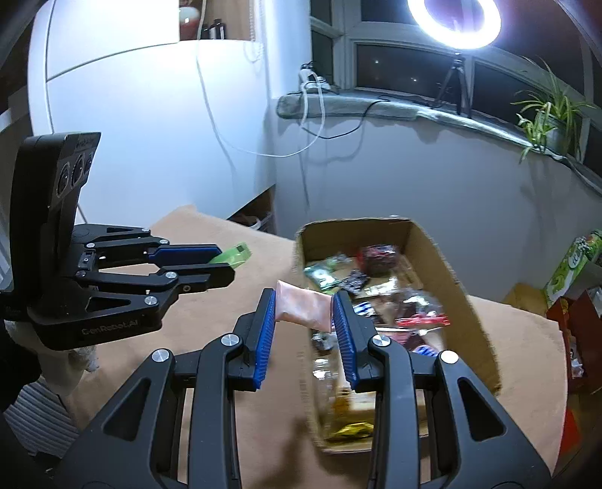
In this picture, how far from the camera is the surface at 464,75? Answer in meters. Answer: 0.393m
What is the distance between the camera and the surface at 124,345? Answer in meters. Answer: 0.214m
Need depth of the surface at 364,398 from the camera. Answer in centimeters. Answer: 14.9cm
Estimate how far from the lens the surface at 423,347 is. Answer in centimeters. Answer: 16.2cm
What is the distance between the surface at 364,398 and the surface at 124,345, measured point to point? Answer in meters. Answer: 0.294m
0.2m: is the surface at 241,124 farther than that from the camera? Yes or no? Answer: yes
